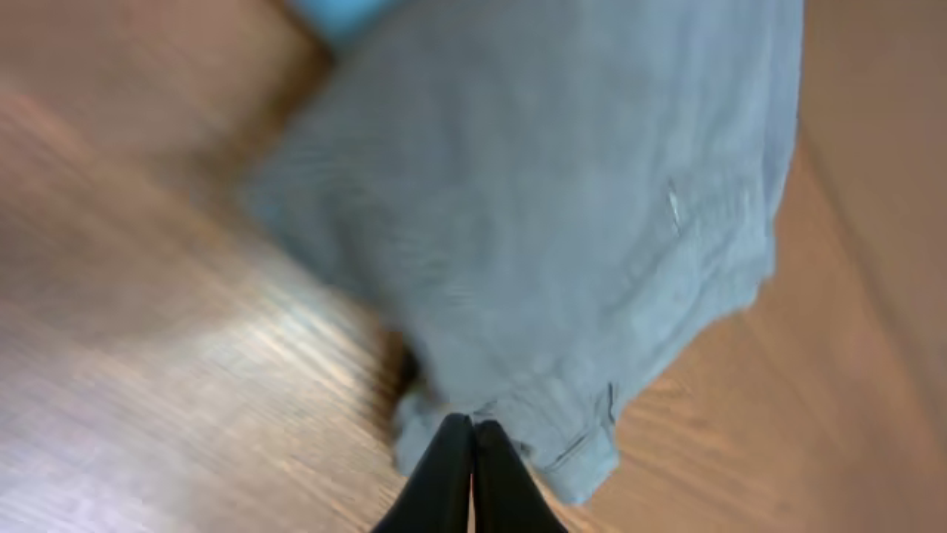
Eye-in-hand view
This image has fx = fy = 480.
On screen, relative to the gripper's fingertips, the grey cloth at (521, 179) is higher.
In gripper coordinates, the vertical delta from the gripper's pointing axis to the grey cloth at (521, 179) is 1.9 cm up.
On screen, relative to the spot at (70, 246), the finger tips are lower.
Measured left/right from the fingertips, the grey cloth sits 1.9 cm right.
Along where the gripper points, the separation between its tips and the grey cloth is 11.8 cm.
